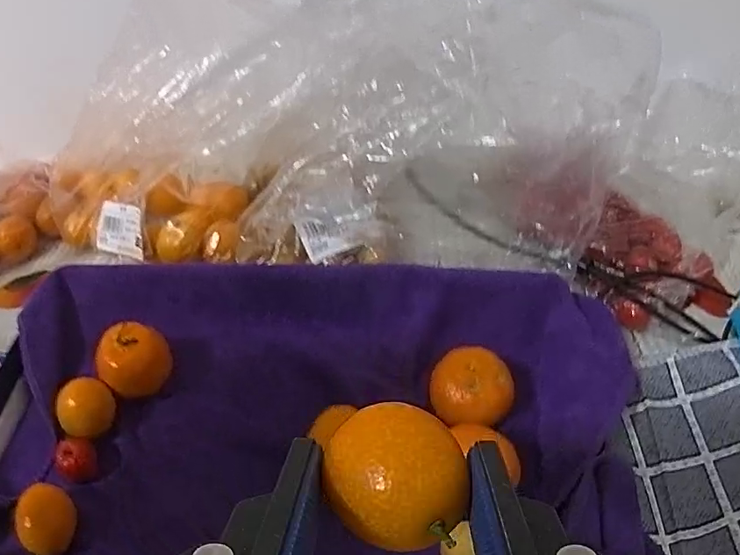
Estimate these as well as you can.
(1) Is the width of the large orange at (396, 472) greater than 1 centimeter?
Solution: Yes.
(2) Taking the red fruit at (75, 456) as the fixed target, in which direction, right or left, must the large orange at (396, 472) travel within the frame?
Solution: Left.
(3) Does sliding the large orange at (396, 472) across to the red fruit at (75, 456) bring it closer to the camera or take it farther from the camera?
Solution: Farther.
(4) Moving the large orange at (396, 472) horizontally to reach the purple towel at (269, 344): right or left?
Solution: Left.
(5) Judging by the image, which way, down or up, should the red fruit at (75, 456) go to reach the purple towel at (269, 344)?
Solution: Up.
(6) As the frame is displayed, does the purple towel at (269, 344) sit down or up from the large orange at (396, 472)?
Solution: Up.
